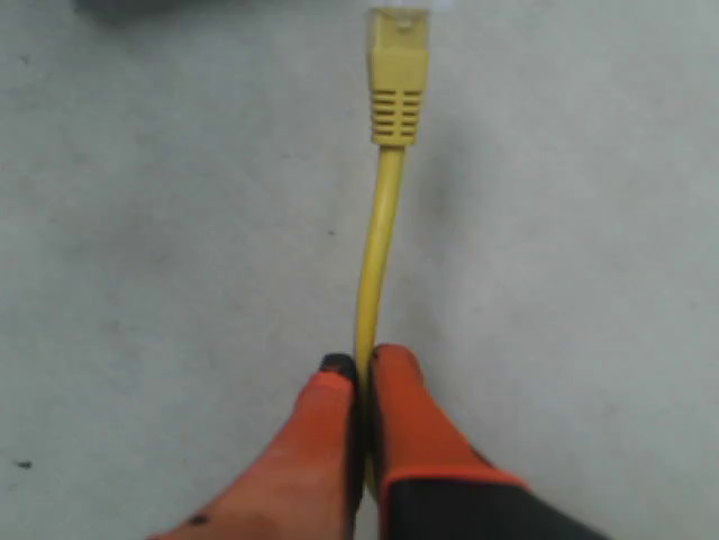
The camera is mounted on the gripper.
The depth at the point at column 425, row 330 is 0.159 meters.
Depth comparison of the point at column 360, row 465 and the point at column 128, row 422: the farther is the point at column 128, row 422.
The point at column 425, row 330 lies at a distance from the point at column 233, row 159 of about 0.072 meters.
The 3D distance between the point at column 210, row 136 and the point at column 360, row 465 comes to 0.093 meters.
Seen from the camera, the point at column 233, row 159 lies at a depth of 0.151 meters.
